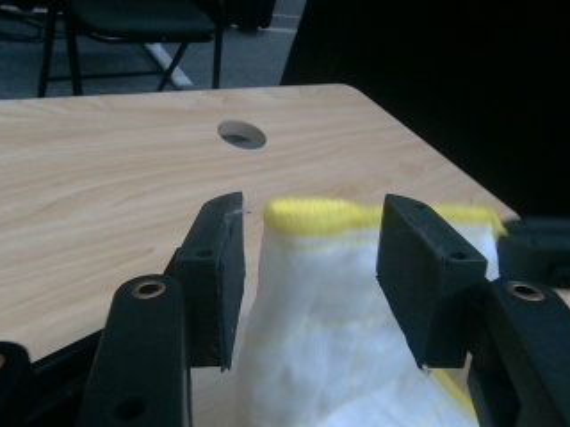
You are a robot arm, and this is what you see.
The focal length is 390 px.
(1) please estimate depth for the surface at <542, 260>
I need it in cm.
Solution: Approximately 15.3cm
(2) distance camera the surface at <219, 362>
I need it in cm.
Solution: Approximately 7.2cm
(3) The surface at <195, 203> and the surface at <244, 111>: which one is nearer to the camera?
Solution: The surface at <195, 203>
